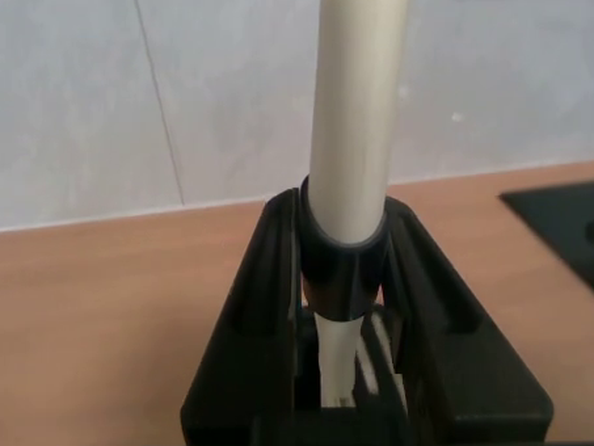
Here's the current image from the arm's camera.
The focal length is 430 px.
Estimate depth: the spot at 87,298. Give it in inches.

19.6 in

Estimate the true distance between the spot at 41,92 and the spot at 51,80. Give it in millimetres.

23 mm

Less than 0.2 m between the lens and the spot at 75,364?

no

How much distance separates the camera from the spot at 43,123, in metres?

0.577 m

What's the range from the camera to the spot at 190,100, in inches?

23.1 in

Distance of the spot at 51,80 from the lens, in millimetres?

544 mm

